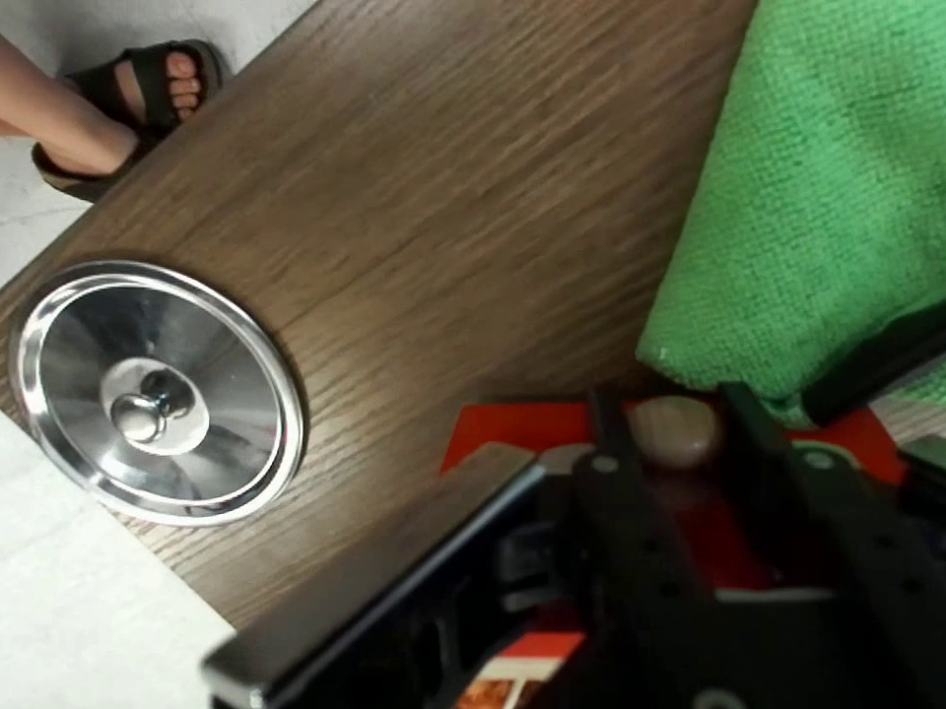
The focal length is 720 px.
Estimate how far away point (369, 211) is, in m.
0.208
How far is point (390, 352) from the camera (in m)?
0.226
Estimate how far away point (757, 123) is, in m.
0.166
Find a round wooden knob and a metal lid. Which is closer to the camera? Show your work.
Round wooden knob: pixel (676, 426), depth ≈ 15.5 cm
Metal lid: pixel (155, 387), depth ≈ 23.7 cm
Comparison: 15.5 < 23.7
Answer: round wooden knob
